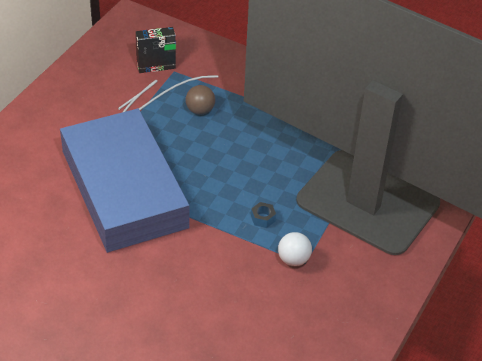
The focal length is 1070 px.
**Question:** At what distance from the camera does the box at column 156, row 50 appear? A rough figure will do. Don't use digits.
**Answer:** two hundred nine centimetres

**Question:** At what distance from the camera does the spot at pixel column 453, row 349 appear? A rough figure will do. Don't use digits.
**Answer:** two hundred eighty-four centimetres

**Question:** At what distance from the camera does the spot at pixel column 20, row 323 appear? A rough figure will do. Don't use digits.
**Answer:** one hundred seventy-one centimetres

